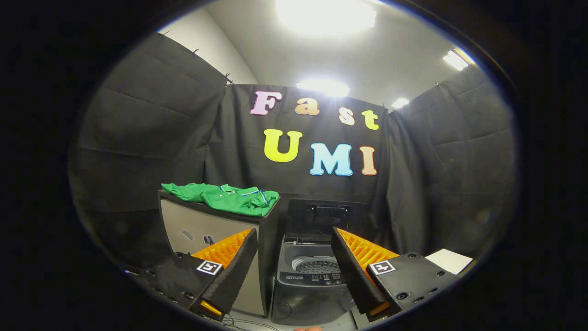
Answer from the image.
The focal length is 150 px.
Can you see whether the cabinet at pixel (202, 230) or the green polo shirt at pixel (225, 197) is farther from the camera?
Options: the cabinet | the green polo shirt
the green polo shirt
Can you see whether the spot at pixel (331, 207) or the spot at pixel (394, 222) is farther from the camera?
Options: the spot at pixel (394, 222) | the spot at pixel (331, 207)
the spot at pixel (394, 222)
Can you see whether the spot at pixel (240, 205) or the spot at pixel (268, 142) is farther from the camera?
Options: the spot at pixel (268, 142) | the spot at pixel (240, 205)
the spot at pixel (268, 142)
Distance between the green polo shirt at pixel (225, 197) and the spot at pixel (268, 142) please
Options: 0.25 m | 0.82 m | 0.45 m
0.82 m
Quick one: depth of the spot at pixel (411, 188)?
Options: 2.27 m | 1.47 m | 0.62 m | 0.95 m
0.95 m
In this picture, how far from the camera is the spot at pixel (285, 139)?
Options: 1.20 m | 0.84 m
1.20 m
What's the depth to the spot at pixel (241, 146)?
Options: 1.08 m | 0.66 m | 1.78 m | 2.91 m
1.08 m
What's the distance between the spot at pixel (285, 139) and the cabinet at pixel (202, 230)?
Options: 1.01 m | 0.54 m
1.01 m
